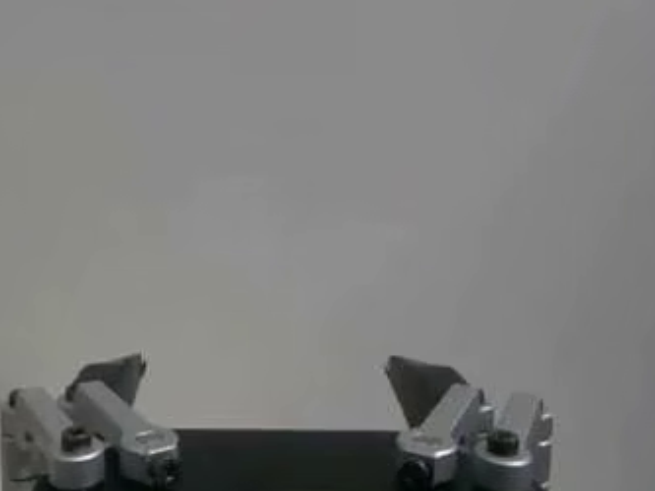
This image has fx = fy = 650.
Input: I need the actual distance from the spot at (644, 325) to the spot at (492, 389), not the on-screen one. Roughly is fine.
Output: 0.13 meters
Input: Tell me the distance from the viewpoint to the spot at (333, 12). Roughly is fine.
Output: 0.55 meters
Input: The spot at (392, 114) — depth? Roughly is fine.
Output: 0.55 meters
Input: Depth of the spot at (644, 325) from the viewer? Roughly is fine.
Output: 0.56 meters
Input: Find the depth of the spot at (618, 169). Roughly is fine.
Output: 0.55 meters
